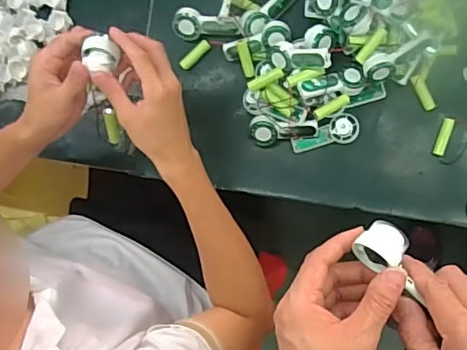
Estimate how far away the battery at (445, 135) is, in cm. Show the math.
Opposite edges: (451, 117), (436, 157)
Actual size ≈ 5.7 cm
Size in pixels = √((451 - 436)² + (157 - 117)²) = 43 px
Focal length ≈ 530 px
Distance from the camera = focal length · actual size / size in pixels = 530 · 5.7 / 43 = 70.3 cm
